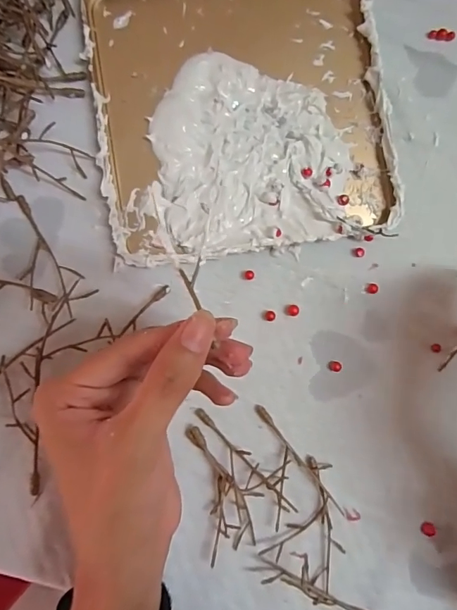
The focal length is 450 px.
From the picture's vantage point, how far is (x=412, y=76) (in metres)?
0.30

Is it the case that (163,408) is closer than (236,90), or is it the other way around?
(163,408)

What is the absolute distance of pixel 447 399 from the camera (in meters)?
0.30

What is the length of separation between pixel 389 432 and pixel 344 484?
4.5 cm

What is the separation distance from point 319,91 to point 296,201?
7.8cm

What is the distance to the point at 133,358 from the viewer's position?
0.21 meters

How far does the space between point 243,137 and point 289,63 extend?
6.3 cm

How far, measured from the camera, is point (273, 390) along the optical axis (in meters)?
0.30

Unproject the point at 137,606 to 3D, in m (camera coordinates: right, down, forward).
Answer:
(-0.041, 0.139, 0.219)

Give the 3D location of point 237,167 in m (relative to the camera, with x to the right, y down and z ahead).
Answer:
(0.006, -0.092, 0.294)

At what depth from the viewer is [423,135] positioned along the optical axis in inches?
11.87

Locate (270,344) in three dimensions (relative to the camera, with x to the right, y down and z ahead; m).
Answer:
(0.028, 0.026, 0.297)

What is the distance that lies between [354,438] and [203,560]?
12.2cm

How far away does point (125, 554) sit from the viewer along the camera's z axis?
0.20m

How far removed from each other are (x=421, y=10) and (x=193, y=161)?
214mm

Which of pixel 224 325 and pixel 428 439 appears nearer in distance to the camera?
pixel 224 325

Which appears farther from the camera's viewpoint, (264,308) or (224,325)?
(264,308)

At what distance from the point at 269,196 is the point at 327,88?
0.291 ft

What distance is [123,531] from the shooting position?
199 millimetres

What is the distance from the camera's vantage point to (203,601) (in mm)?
290

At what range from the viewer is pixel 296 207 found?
0.29 meters
